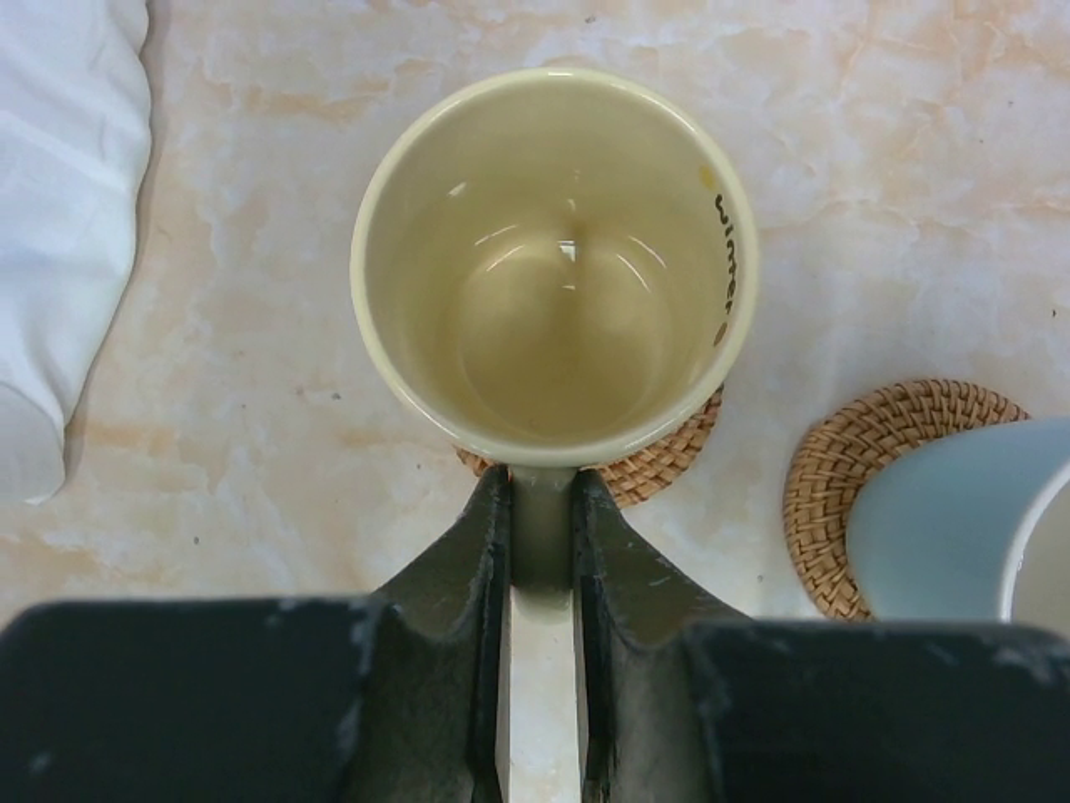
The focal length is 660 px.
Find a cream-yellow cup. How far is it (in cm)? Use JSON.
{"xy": [552, 251], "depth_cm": 16.2}
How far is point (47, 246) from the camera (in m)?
0.242
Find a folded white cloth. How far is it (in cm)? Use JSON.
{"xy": [59, 218], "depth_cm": 24.3}
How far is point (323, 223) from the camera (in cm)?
25.0
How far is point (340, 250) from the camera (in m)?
0.249
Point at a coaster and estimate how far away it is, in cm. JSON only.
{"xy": [669, 465], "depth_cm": 23.2}
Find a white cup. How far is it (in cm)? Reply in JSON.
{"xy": [962, 519], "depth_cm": 14.1}
